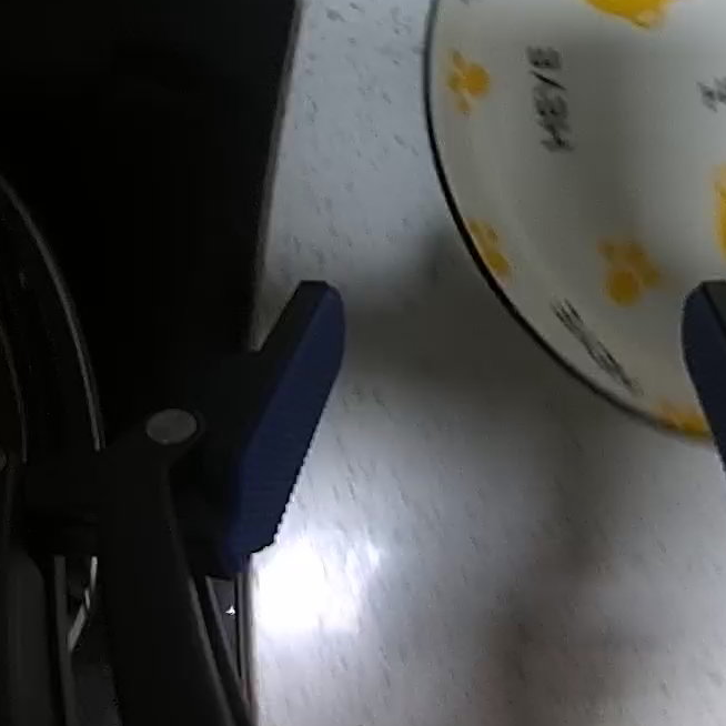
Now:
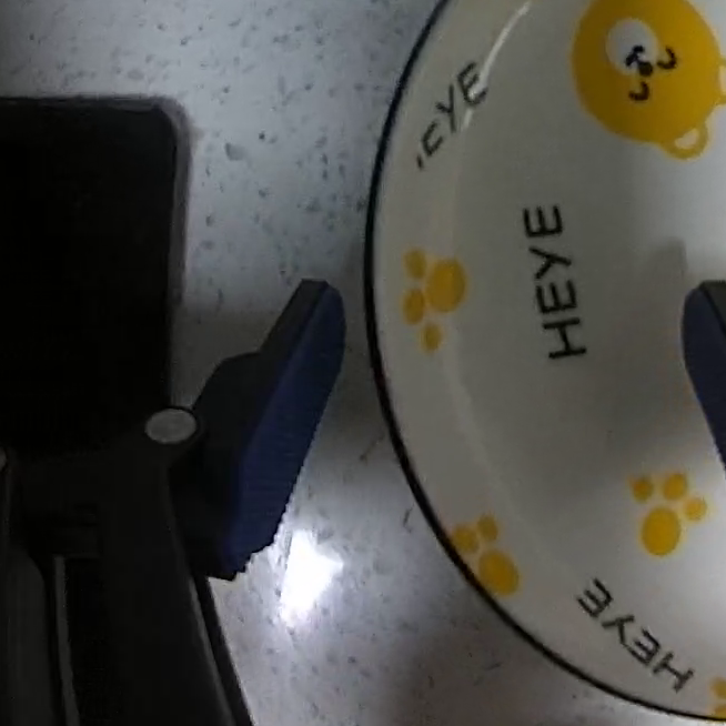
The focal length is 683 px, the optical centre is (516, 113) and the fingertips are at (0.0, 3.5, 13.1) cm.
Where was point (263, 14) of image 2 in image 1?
out of view
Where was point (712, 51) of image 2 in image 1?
out of view
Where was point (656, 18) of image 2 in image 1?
out of view
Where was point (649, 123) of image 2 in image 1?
[622, 5]
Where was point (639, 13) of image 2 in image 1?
out of view
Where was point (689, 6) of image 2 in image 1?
out of view
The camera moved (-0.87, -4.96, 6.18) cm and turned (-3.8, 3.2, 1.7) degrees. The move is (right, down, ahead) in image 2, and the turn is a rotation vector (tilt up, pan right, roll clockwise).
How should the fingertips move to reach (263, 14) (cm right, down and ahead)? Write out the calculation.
Match in image 1: out of view, so can't triangulate
Depth by eye ~ 14.4 cm
Right of the camera ~ -5.6 cm
Down from the camera ~ -2.2 cm
Offset = (right, down, depth) - fingertips = (-5.6, -2.2, 14.4) - (0.0, 3.5, 13.1) = (-5.6, -5.7, 1.3) cm
If I closed now, would that point be between the fingertips? no
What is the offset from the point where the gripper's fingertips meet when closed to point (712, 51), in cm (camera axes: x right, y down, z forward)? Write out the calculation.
Match in image 1: out of view, so can't triangulate
Depth by eye ~ 14.3 cm
Right of the camera = (x - centre x) * depth / focal length = (712 - 516) * 14.3 / 683 = 4.1 cm
Down from the camera = (y - centre y) * depth / focal length = (51 - 113) * 14.3 / 683 = -1.3 cm
Offset = (right, down, depth) - fingertips = (4.1, -1.3, 14.3) - (0.0, 3.5, 13.1) = (4.1, -4.8, 1.2) cm
If I closed now, would that point be between the fingertips? no
